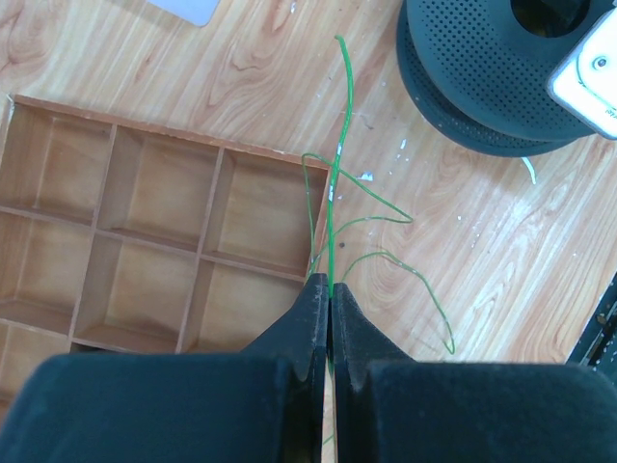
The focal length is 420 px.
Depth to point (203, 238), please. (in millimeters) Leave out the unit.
319
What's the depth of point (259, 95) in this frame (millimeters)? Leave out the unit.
363
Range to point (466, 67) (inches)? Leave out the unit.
11.2
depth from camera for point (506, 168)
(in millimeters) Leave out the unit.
345
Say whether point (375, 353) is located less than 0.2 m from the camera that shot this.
yes
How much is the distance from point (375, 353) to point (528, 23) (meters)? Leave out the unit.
0.328
